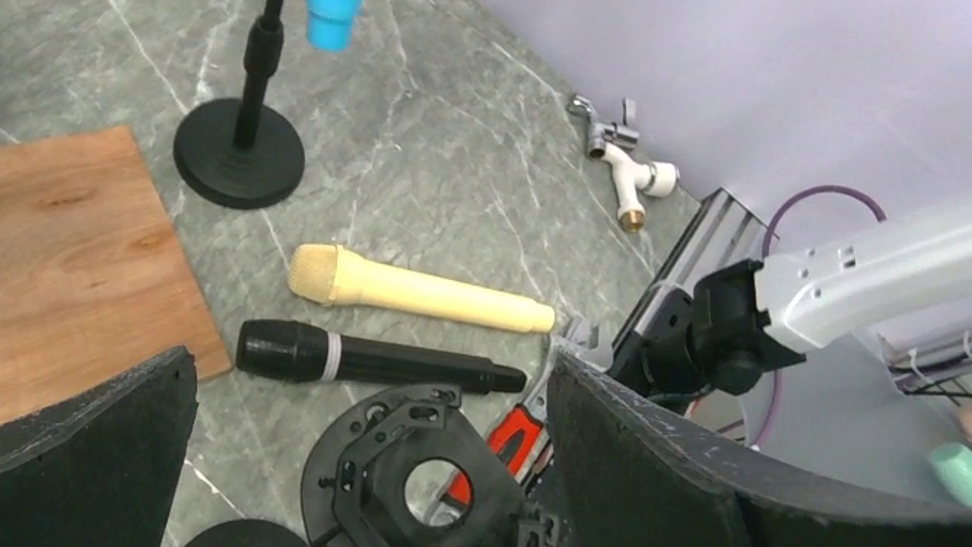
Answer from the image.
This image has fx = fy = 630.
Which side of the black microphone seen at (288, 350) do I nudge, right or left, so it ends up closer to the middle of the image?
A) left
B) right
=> A
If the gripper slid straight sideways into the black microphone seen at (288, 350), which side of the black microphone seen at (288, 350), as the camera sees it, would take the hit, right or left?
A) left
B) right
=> B
